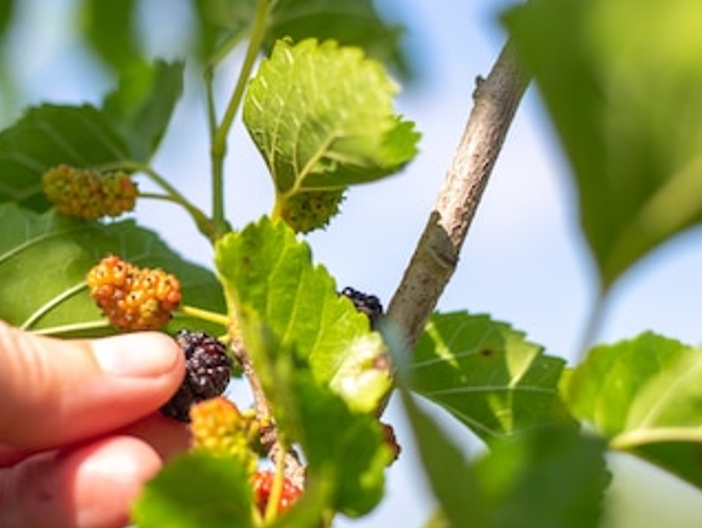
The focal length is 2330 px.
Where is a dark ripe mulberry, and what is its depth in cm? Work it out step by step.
Position in the image: (199, 372)
Edges: (182, 420), (210, 336)
Span in the image = √((210 − 182)² + (420 − 336)²) = 89 px
Actual span ≈ 1.5 cm
Distance from the camera = focal length × actual span / span in the image = 2330 × 1.5 / 89 = 39.3 cm
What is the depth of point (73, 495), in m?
0.384
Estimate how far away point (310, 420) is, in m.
0.338
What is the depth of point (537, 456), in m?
0.314
